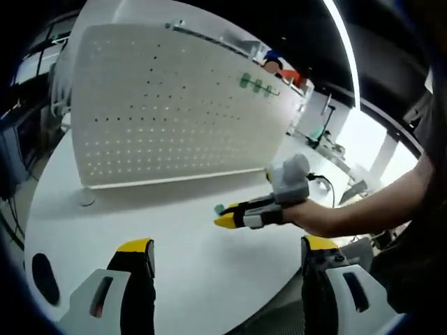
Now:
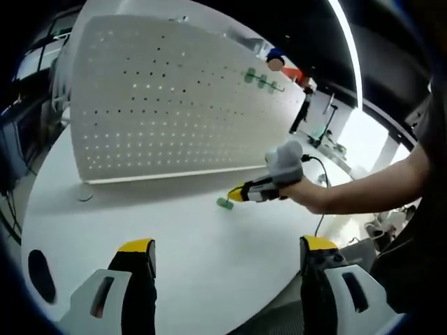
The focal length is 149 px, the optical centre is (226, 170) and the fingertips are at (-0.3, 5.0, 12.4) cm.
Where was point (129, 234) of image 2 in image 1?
[129, 236]
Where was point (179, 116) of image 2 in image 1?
[177, 123]
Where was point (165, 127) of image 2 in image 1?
[164, 133]
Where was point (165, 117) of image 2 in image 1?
[164, 124]
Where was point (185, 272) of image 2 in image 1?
[184, 276]
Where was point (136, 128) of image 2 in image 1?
[135, 135]
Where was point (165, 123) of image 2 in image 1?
[163, 129]
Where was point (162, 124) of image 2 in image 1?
[160, 131]
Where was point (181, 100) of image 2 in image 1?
[178, 107]
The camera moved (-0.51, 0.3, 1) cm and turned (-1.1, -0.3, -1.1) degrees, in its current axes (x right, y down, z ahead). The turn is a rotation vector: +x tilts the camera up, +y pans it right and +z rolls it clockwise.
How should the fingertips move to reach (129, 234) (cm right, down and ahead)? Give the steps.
In image 1: (129, 236)
Lens distortion: too large to triangulate
Estimated depth: about 21.8 cm
Right of the camera: about -18.3 cm
Down from the camera: about 12.2 cm
From the fingertips = (right, down, depth) - fingertips = (-18.3, 12.2, 21.8) - (-0.3, 5.0, 12.4) = (-18.0, 7.2, 9.4) cm
Is that point where the fingertips would close? no
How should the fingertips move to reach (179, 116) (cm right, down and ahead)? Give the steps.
In image 1: (177, 123)
Lens distortion: small
With the camera's turn undone = (177, 123) rotated by (1.1, 0.3, 1.1) degrees = (178, 119)
Disparity in y = 119 - 116 = 3 px, too small to triangulate
Estimated depth: about 30.3 cm
Right of the camera: about -10.4 cm
Down from the camera: about -11.9 cm
From the fingertips = (right, down, depth) - fingertips = (-10.4, -11.9, 30.3) - (-0.3, 5.0, 12.4) = (-10.1, -16.9, 17.9) cm
Is that point where the fingertips would close? no
